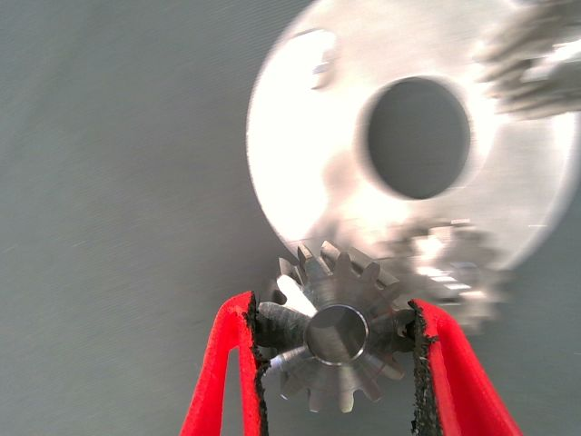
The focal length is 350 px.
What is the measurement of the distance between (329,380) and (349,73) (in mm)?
111

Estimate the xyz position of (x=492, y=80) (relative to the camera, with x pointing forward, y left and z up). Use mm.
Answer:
(140, -79, 57)

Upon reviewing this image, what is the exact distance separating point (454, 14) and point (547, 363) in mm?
165

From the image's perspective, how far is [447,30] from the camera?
139 mm

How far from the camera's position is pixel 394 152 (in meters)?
0.149

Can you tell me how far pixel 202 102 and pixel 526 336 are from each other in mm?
183

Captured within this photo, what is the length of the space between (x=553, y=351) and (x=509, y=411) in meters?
0.036

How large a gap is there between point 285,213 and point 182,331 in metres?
0.069

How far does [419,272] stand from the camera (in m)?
0.149

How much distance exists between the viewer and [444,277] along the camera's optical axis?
0.492 ft

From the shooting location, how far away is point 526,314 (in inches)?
6.53

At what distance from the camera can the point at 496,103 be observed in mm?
142

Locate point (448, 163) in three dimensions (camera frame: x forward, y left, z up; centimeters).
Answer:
(14.9, -6.4, 2.5)

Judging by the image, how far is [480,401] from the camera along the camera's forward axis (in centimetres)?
6.5

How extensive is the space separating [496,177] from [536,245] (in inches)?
1.65

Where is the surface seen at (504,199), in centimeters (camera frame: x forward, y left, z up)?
(14.8, -8.7, 0.9)

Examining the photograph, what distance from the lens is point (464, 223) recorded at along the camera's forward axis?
14.8cm

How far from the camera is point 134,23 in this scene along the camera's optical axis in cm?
13.9
